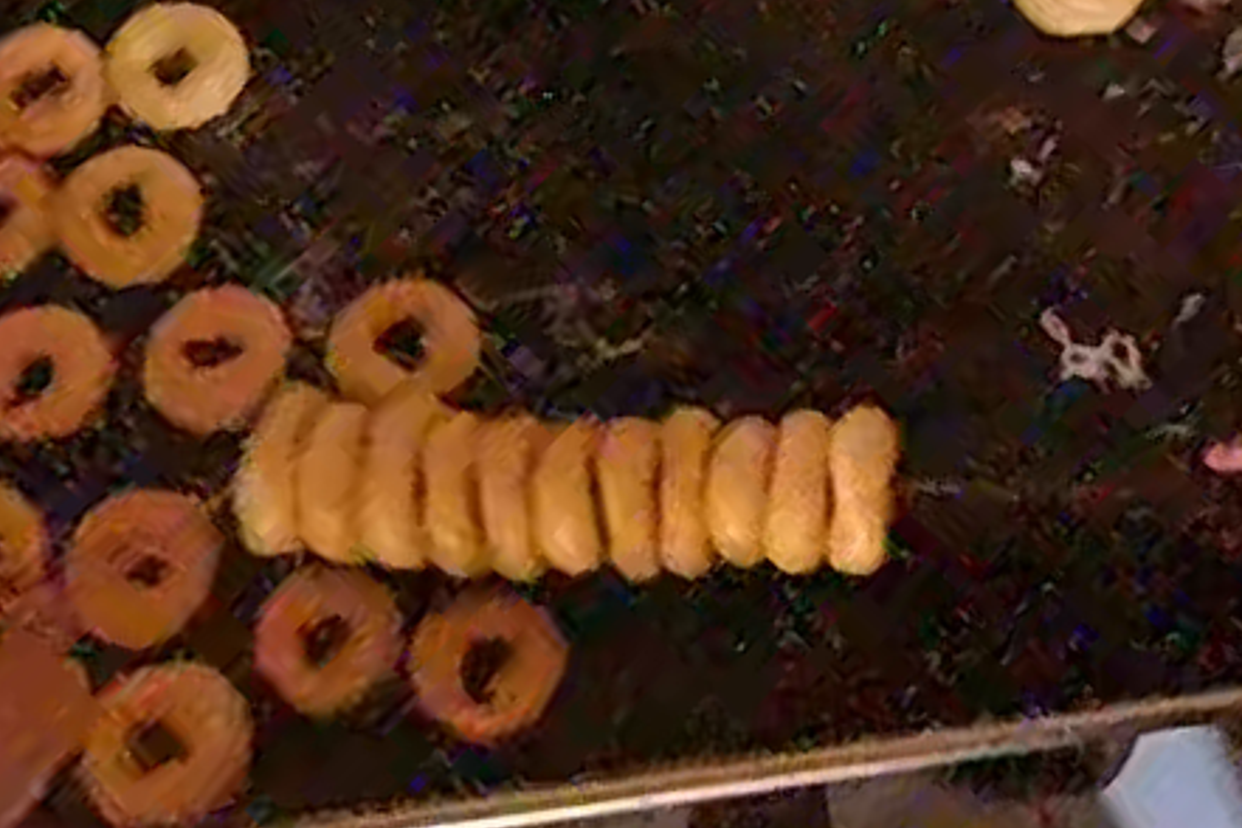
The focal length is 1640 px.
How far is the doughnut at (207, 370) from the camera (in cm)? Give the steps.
Edges: (140, 363), (288, 363)
Actual span: about 8.0 cm
Span in the image = 288 - 140 = 148 px
Depth = focal length * actual span / span in the image = 1640 * 8.0 / 148 = 88.6 cm
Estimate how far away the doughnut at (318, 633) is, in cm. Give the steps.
Edges: (328, 567), (328, 719)
Actual span: about 7.8 cm
Span in the image = 719 - 567 = 152 px
Depth = focal length * actual span / span in the image = 1640 * 7.8 / 152 = 84.2 cm
